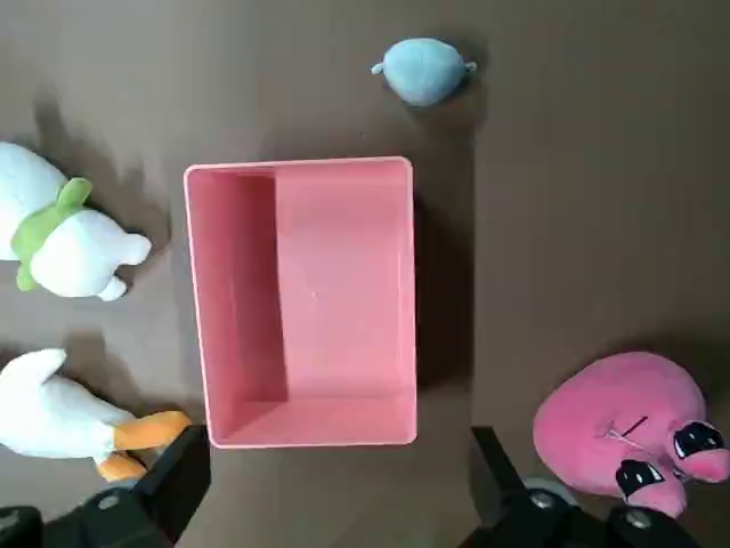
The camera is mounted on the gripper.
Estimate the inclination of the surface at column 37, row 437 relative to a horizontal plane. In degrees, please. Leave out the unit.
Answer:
15
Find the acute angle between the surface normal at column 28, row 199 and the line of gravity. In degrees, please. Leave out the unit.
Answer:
36
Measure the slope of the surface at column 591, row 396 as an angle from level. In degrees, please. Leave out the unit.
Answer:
89
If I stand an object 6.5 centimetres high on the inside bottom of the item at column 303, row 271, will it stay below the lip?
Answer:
Yes
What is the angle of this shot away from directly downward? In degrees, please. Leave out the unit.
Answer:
9
